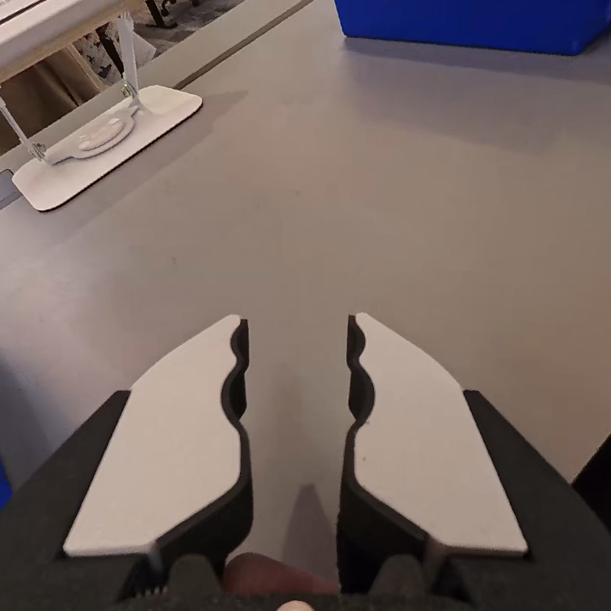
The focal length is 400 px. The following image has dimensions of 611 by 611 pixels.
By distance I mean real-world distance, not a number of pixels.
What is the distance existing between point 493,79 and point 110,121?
42.3cm

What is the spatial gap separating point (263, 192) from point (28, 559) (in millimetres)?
309

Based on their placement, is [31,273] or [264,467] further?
[31,273]

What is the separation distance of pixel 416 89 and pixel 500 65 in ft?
0.219

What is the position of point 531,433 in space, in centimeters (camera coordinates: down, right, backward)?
(5.3, 9.2, -16.1)

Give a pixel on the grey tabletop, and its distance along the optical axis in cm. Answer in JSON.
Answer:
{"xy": [445, 190], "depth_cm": 27.5}

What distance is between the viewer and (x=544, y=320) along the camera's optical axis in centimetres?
19.3

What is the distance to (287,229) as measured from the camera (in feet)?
0.975

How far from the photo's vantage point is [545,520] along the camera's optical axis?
2.45 inches

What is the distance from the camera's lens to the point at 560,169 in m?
0.257

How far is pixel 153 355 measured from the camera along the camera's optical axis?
253mm

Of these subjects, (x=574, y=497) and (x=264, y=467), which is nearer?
(x=574, y=497)

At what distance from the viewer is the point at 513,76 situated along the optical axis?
34.0 cm

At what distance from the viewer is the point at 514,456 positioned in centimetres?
7.4

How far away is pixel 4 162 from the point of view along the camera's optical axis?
580 mm

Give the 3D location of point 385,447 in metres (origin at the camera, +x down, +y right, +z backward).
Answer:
(0.028, 0.016, -0.076)

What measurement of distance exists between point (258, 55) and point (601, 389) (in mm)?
546
